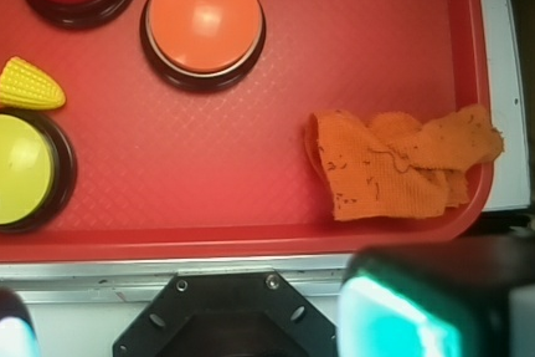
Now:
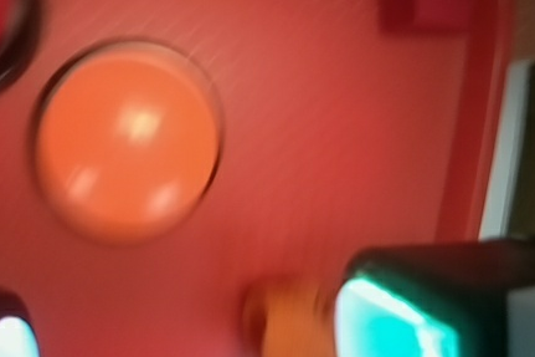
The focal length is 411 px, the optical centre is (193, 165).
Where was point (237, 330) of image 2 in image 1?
[302, 162]
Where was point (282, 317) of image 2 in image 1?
[326, 122]
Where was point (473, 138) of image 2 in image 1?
[460, 1]
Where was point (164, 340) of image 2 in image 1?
[248, 172]
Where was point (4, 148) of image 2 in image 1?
[125, 50]
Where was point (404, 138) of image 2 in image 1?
[403, 10]
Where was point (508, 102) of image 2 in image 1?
out of view
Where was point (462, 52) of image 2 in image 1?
out of view
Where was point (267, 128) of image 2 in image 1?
[296, 16]
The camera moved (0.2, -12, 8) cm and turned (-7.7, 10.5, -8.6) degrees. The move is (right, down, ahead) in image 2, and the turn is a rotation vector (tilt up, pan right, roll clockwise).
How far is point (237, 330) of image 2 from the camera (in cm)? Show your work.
Match in image 1: (302, 162)
Lens distortion: small
Without the rotation = (302, 162) rotated by (7.7, -10.5, 8.6) degrees = (228, 118)
Disparity in y = 118 - 330 = -212 px
Pixels from centre = 118 - 165 = -47 px
Depth = (focal length * move down - pixels from centre * move ahead) / disparity = (411 * (-12) - (-47) * 8) / (-212) = (-4932 - (-376)) / (-212) = -4556 / (-212) = 21.5 cm
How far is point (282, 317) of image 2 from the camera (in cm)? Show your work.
Match in image 1: (326, 122)
Lens distortion: small
Without the rotation = (326, 122) rotated by (7.7, -10.5, 8.6) degrees = (257, 83)
Disparity in y = 83 - 317 = -234 px
Pixels from centre = 83 - 165 = -82 px
Depth = (focal length * move down - pixels from centre * move ahead) / disparity = (411 * (-12) - (-82) * 8) / (-234) = (-4932 - (-656)) / (-234) = -4276 / (-234) = 18.3 cm
